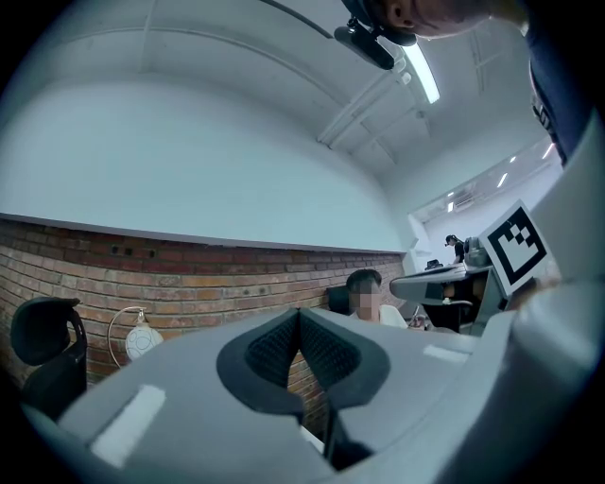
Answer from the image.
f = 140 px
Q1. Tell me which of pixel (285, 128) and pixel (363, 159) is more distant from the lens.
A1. pixel (363, 159)

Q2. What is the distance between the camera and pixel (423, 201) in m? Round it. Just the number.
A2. 2.0

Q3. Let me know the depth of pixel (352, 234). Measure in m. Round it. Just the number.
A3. 1.2

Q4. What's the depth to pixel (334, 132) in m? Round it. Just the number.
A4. 1.5

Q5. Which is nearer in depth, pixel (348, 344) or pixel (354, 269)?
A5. pixel (348, 344)

